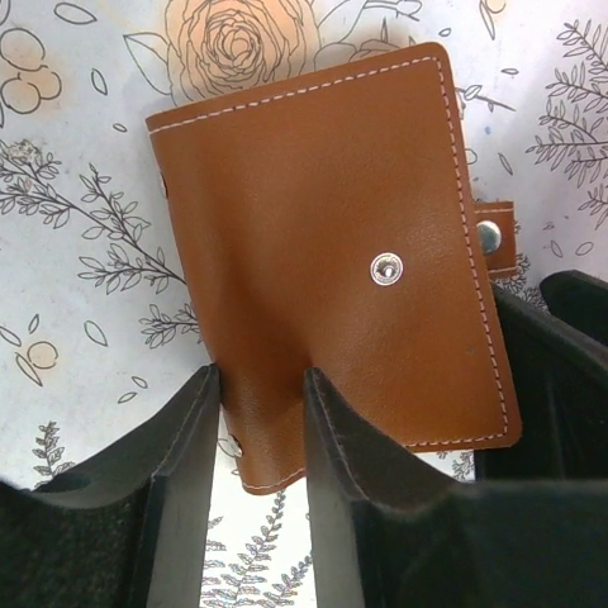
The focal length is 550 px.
### In this image, is the card holder at (324,214) less than 1.1 inches from the tips of the fingers?
No

